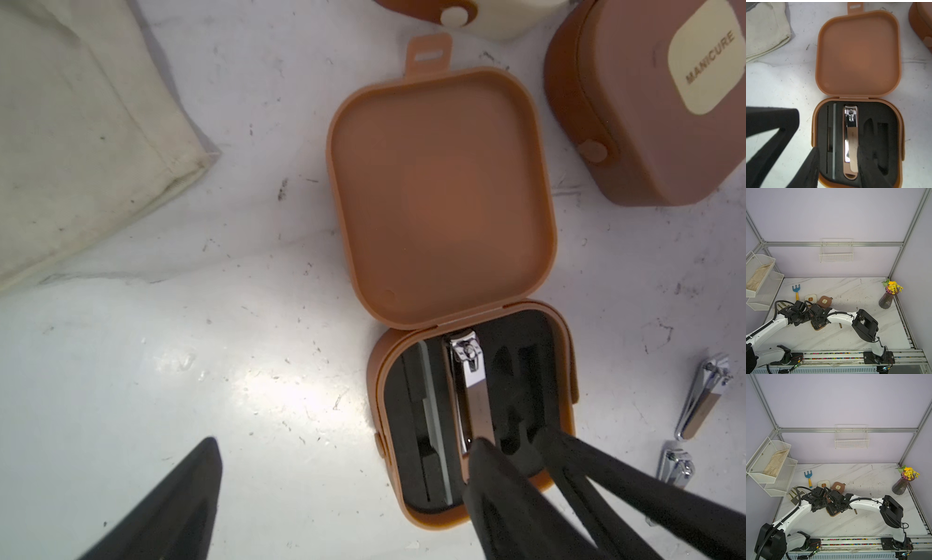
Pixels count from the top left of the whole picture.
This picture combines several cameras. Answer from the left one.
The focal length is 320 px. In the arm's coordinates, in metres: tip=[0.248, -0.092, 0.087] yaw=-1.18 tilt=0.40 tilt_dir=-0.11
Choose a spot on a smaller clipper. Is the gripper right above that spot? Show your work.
Smaller clipper: at (676, 468)
Going straight down, the gripper lands at: (322, 363)
Offset right in the picture ≈ 0.235 m
Offset up in the picture ≈ -0.084 m
Picture right, in the arm's axes = (cos(yaw), sin(yaw)) = (cos(-1.18), sin(-1.18)) = (0.381, -0.925)
Picture up, in the arm's axes = (-sin(yaw), cos(yaw)) = (0.925, 0.381)
Move = offset right × picture right + offset up × picture up = 0.235 × (0.381, -0.925) + (-0.084) × (0.925, 0.381) = (0.012, -0.249) m
New position = tip + move = (0.248, -0.092) + (0.012, -0.249) = (0.260, -0.341) m
Distance to move = √(0.012² + (-0.249)²) = 0.249 m
Lined up (within 0.02 m)? 0.249 ≥ 0.02, so no
